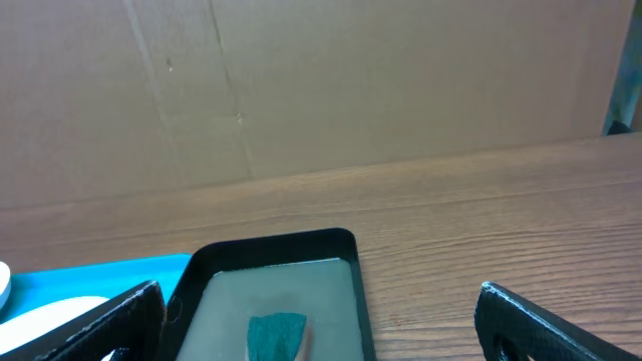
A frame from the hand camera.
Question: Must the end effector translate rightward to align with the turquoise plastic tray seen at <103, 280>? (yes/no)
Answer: no

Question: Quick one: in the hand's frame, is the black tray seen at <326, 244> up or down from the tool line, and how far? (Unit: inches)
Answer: down 6.1

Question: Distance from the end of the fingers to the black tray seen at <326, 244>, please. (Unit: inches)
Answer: 11.3

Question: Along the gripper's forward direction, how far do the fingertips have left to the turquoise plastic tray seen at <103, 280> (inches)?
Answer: 9.9

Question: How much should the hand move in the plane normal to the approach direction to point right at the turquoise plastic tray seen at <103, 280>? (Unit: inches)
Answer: left 11.0, then down 8.7

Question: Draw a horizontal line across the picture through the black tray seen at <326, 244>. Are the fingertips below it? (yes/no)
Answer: yes

